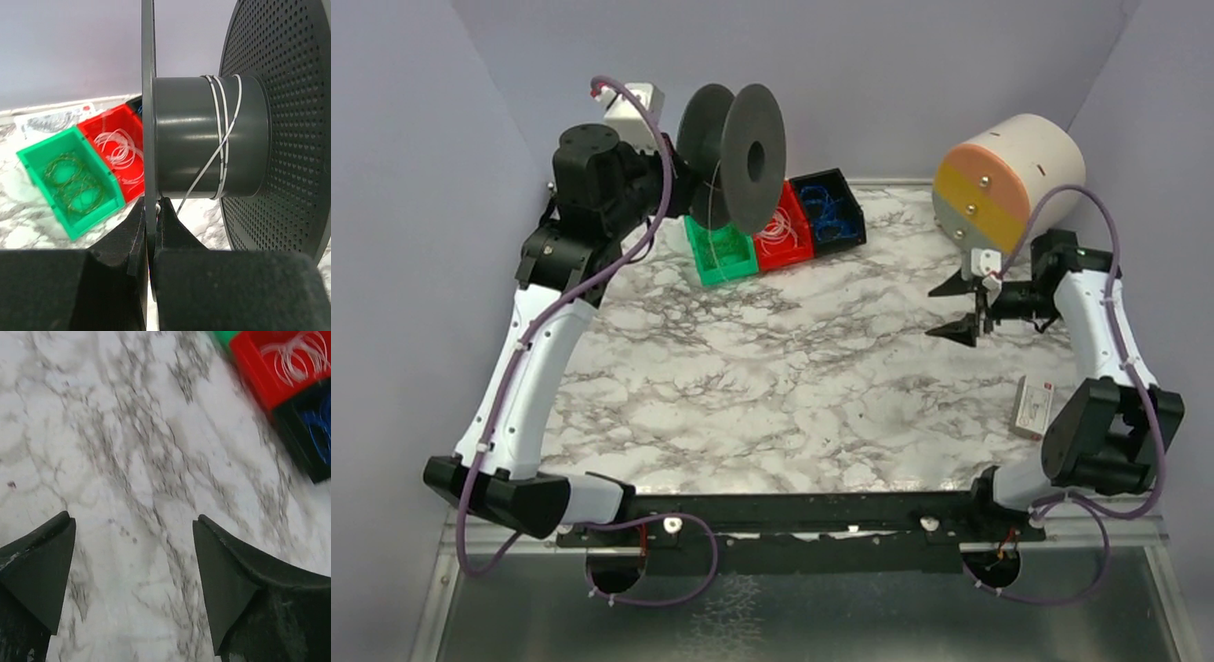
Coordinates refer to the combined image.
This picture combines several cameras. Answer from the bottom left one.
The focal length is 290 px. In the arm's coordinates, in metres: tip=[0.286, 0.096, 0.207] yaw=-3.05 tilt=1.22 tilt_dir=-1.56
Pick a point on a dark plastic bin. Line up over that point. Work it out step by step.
Dark plastic bin: at (287, 422)
Where the gripper would land: (103, 559)
Offset right in the image ≈ 0.241 m
Offset up in the image ≈ 0.180 m
Image right, in the arm's axes = (cos(yaw), sin(yaw)) = (cos(-3.05), sin(-3.05)) = (-0.996, -0.091)
Image up, in the arm's axes = (-sin(yaw), cos(yaw)) = (0.091, -0.996)
Move = offset right × image right + offset up × image up = 0.241 × (-0.996, -0.091) + 0.180 × (0.091, -0.996) = (-0.224, -0.201) m
Goal = tip + move = (0.286, 0.096) + (-0.224, -0.201) = (0.062, -0.105) m
Distance to move = √((-0.224)² + (-0.201)²) = 0.301 m
Already lined up (within 0.02 m)? 0.301 ≥ 0.02, so no
